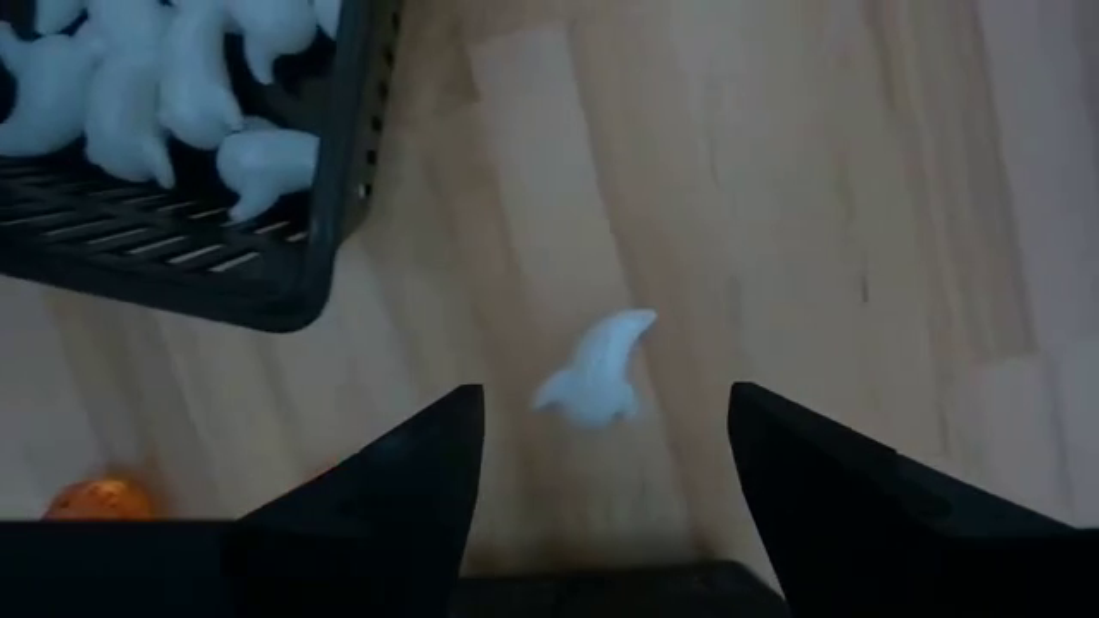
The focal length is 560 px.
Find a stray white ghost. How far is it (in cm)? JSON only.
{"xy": [598, 371], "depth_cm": 13.9}
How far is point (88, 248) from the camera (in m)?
0.091
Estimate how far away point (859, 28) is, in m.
0.128
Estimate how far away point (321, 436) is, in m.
0.143
